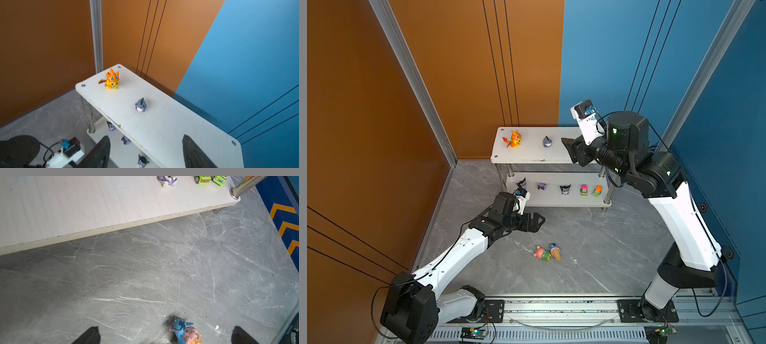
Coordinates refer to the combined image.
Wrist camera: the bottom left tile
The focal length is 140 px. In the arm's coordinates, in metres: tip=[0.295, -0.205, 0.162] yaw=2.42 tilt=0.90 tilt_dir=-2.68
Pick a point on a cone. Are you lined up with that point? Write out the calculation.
Cone: at (186, 335)
Where the gripper would land if lowered straight down: (124, 320)
Error right in the image ≈ 0.099 m
Error up in the image ≈ -0.023 m
Image right, in the arm's axes = (cos(yaw), sin(yaw)) = (cos(2.42), sin(2.42)) = (-0.751, 0.661)
Image up, in the arm's axes = (-sin(yaw), cos(yaw)) = (-0.661, -0.751)
Move = error right × image right + error up × image up = 0.099 × (-0.751, 0.661) + (-0.023) × (-0.661, -0.751) = (-0.059, 0.083) m
Goal = tip + move = (0.295, -0.205) + (-0.059, 0.083) = (0.236, -0.122) m
Length of the move = √((-0.059)² + 0.083²) = 0.102 m
Lined up (within 0.02 m)? 0.102 ≥ 0.02, so no
